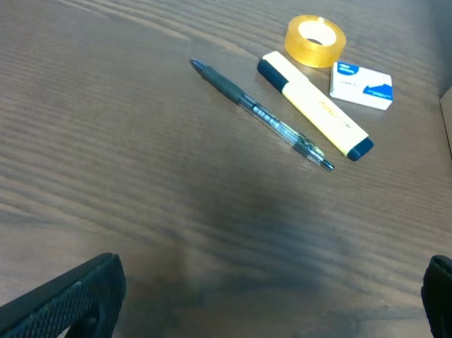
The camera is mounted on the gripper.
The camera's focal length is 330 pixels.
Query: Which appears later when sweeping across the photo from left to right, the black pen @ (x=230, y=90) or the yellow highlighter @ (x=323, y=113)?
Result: the yellow highlighter
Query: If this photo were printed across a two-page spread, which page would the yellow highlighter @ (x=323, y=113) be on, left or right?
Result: right
